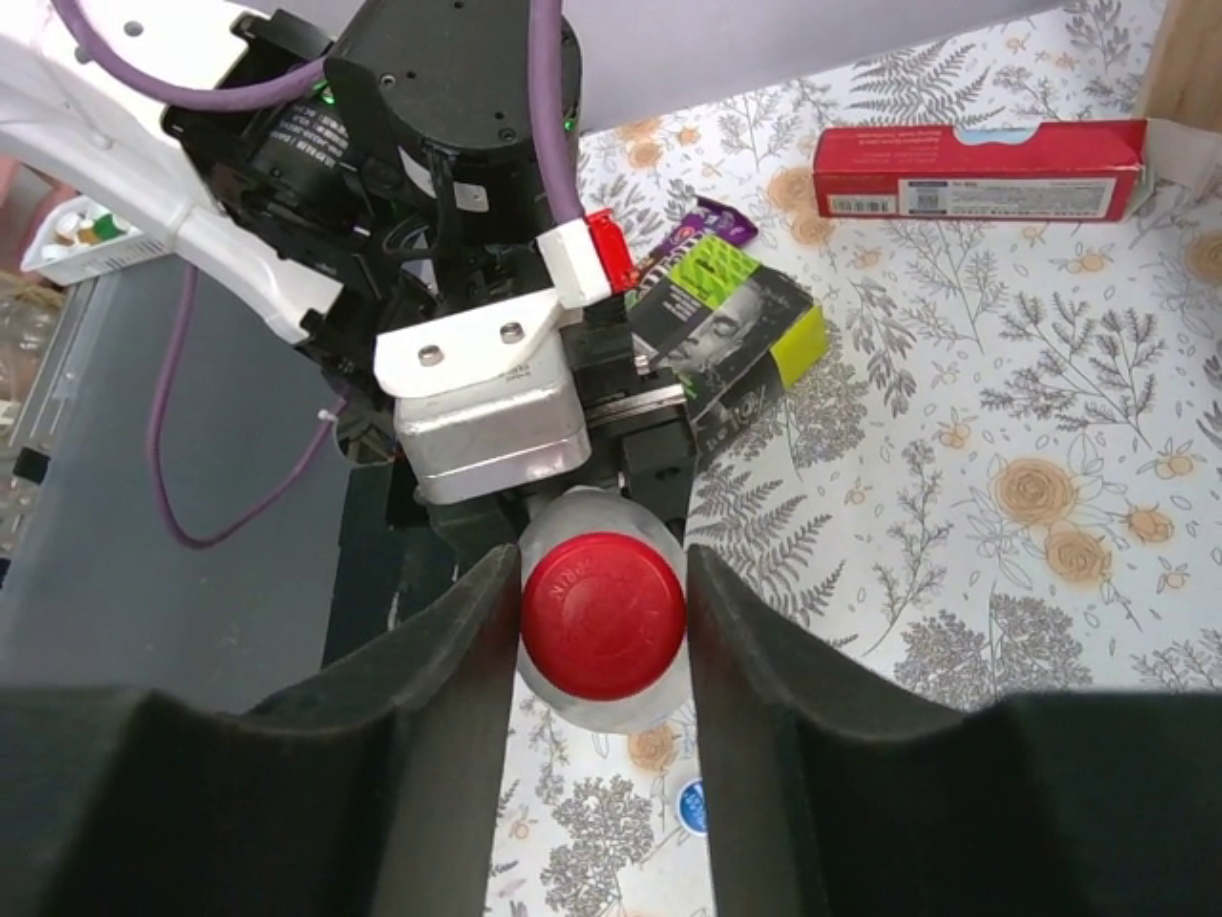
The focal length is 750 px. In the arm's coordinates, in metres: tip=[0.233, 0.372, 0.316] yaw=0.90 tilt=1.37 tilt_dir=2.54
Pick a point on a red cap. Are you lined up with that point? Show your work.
Red cap: at (604, 608)
Where the gripper would land if lowered straight down: (604, 563)
Offset right in the image ≈ 0.002 m
Offset up in the image ≈ -0.011 m
Image right, in the arm's axes = (cos(yaw), sin(yaw)) = (cos(0.90), sin(0.90)) = (0.622, 0.783)
Image up, in the arm's axes = (-sin(yaw), cos(yaw)) = (-0.783, 0.622)
Move = offset right × image right + offset up × image up = 0.002 × (0.622, 0.783) + (-0.011) × (-0.783, 0.622) = (0.010, -0.005) m
Goal = tip + move = (0.233, 0.372) + (0.010, -0.005) = (0.243, 0.367) m
Distance to move = √(0.010² + (-0.005)²) = 0.011 m
Lined up (within 0.02 m)? 0.011 < 0.02, so yes
